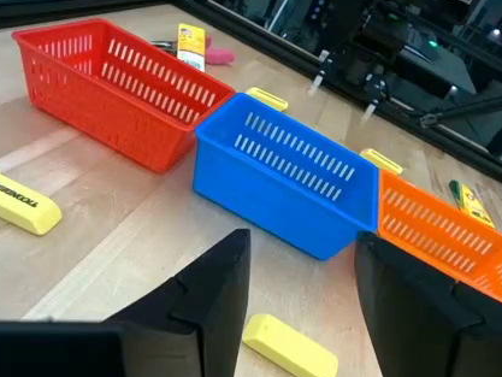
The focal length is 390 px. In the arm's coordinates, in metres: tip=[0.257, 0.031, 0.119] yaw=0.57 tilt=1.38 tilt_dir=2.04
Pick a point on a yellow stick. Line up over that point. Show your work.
Yellow stick: at (6, 196)
Where the gripper would land: below the picture
Gap right in the picture ~ -0.125 m
Gap up in the picture ~ 0.109 m
Picture right, in the arm's axes = (cos(yaw), sin(yaw)) = (cos(0.57), sin(0.57)) = (0.842, 0.540)
Picture up, in the arm's axes = (-sin(yaw), cos(yaw)) = (-0.540, 0.842)
Move = gap right * picture right + gap up * picture up = -0.125 * (0.842, 0.540) + 0.109 * (-0.540, 0.842) = (-0.164, 0.024) m
Target = tip + move = (0.257, 0.031) + (-0.164, 0.024) = (0.093, 0.055) m
Distance to move = sqrt((-0.164)**2 + 0.024**2) = 0.166 m
Lined up already (within 0.02 m)? 0.166 >= 0.02, so no
